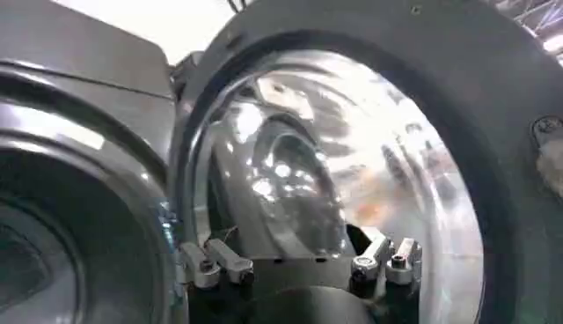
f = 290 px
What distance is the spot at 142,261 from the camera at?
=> 468 millimeters.
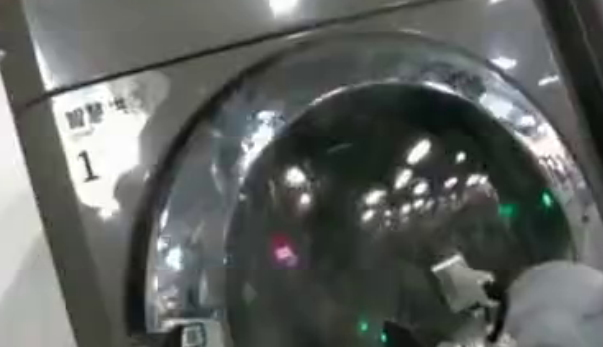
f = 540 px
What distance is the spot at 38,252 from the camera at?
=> 1116 millimeters.
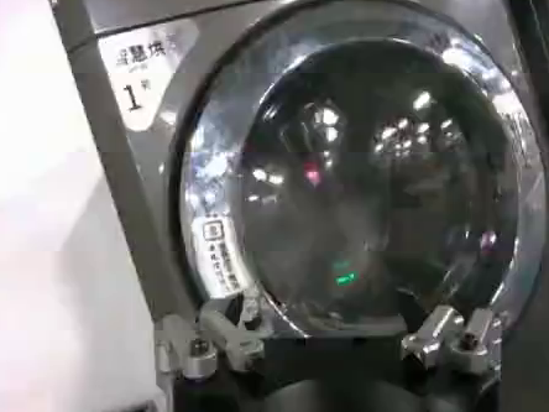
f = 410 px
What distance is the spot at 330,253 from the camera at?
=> 566 millimeters.
